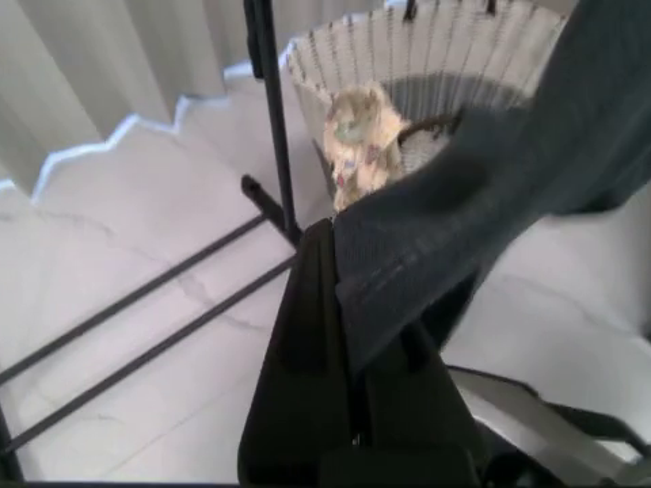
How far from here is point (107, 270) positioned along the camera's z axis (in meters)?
0.985

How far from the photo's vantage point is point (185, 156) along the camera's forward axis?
3.862 ft

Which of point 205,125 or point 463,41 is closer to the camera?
point 463,41

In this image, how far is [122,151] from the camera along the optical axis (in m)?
1.178

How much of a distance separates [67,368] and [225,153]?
2.127 feet

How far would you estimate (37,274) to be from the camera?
97.3cm

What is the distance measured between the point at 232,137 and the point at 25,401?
797mm

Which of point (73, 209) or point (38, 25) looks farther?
point (73, 209)

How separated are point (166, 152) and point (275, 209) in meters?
0.386

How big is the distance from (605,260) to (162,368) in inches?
38.26

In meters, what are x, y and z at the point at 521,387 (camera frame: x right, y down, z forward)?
(0.269, 0.198, 0.625)

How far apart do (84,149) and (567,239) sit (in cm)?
124.3

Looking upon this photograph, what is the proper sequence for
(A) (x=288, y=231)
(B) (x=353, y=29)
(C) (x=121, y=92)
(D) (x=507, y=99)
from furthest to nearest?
(C) (x=121, y=92)
(A) (x=288, y=231)
(D) (x=507, y=99)
(B) (x=353, y=29)

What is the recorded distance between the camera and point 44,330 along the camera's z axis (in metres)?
0.904

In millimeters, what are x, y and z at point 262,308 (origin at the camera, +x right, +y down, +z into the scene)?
(-136, 138, 935)

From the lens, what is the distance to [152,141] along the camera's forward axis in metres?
1.203

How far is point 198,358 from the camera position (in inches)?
34.41

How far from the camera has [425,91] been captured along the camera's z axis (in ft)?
2.878

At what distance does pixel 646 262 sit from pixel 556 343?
0.303 meters

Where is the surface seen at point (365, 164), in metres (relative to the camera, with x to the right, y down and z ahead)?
(0.050, -0.102, 0.573)

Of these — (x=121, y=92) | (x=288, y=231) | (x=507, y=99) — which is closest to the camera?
(x=507, y=99)

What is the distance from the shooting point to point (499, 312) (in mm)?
933
